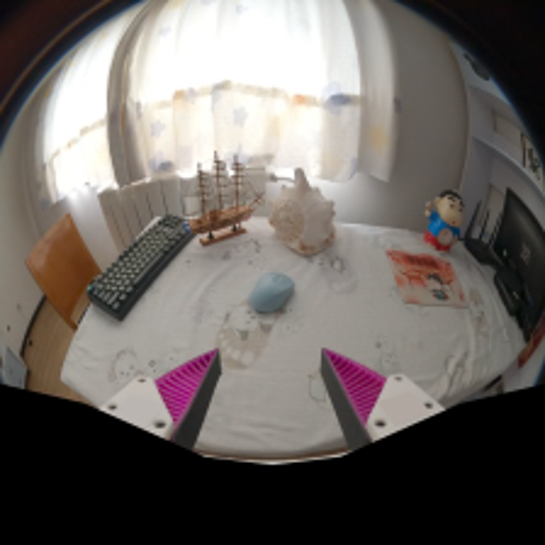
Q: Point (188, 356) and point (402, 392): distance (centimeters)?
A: Roughly 31.4 centimeters in a straight line.
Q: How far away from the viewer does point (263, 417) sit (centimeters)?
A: Estimated at 24.6 centimeters.
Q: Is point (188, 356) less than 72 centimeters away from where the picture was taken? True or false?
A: True.
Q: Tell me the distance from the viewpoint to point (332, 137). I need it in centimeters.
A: 55.8 centimeters or so.
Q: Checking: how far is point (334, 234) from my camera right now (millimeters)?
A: Approximately 588 millimeters.
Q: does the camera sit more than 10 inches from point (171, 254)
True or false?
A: True.
